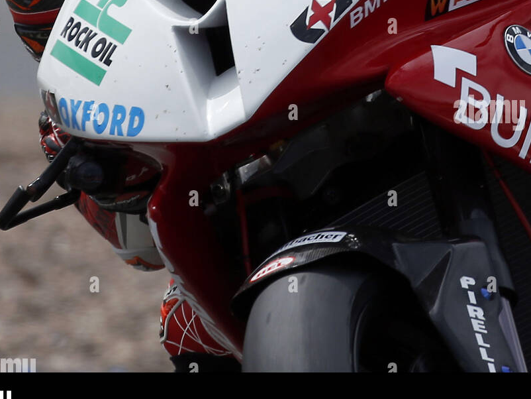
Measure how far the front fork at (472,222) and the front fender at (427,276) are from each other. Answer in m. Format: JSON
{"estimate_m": 0.09}
